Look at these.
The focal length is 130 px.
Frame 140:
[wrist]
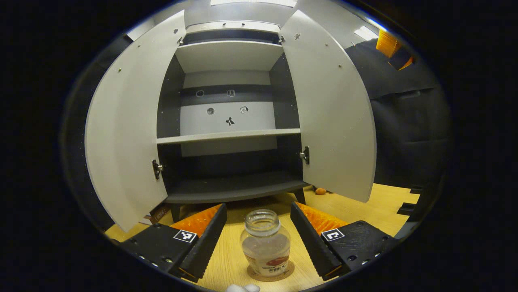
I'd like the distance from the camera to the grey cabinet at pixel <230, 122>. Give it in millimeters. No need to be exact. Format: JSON {"estimate_mm": 608}
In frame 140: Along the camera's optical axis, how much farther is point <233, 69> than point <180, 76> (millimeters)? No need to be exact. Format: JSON {"estimate_mm": 142}
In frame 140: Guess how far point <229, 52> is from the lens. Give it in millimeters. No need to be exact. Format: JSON {"estimate_mm": 413}
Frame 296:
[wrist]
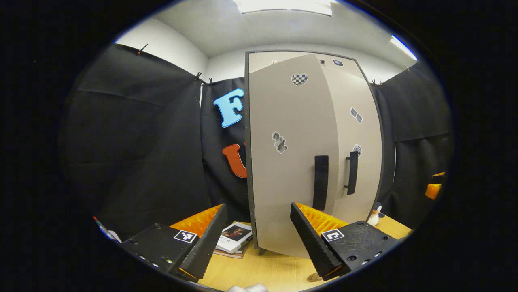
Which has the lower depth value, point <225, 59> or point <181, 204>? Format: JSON {"estimate": "point <181, 204>"}
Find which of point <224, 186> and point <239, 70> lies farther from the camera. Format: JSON {"estimate": "point <239, 70>"}
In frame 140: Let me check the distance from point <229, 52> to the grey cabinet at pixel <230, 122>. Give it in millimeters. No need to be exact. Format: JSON {"estimate_mm": 389}
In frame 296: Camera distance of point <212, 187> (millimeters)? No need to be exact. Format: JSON {"estimate_mm": 1042}
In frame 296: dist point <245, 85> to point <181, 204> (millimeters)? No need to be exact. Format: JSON {"estimate_mm": 905}
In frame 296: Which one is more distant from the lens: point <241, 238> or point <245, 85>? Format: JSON {"estimate": "point <241, 238>"}
